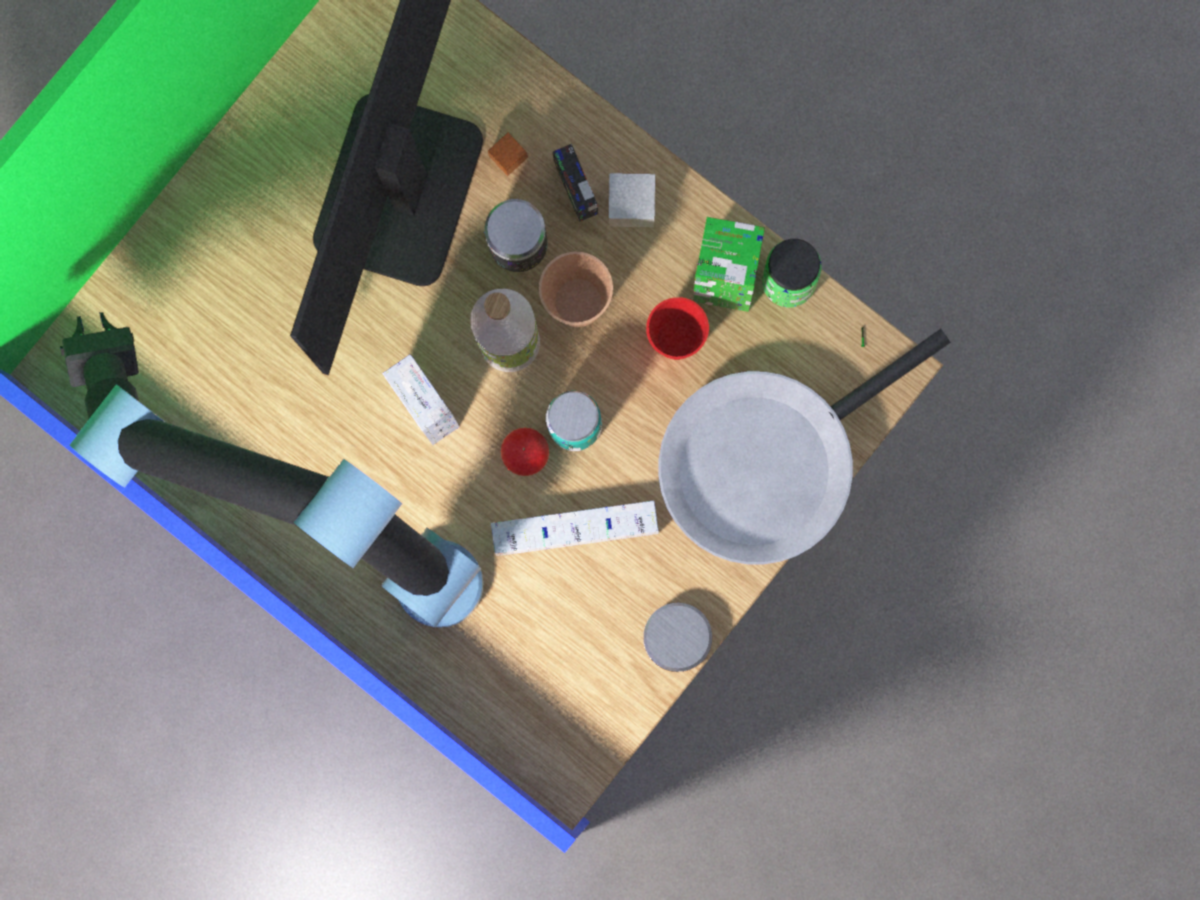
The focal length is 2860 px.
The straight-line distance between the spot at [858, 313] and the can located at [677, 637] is 0.5m.
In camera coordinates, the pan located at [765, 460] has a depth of 3.6m.
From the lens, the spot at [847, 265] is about 4.3m away.
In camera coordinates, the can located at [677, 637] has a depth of 3.5m.
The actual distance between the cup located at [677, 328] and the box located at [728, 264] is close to 0.2m.
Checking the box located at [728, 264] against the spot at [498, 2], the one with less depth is the box located at [728, 264].
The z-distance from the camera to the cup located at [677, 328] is 3.6m.
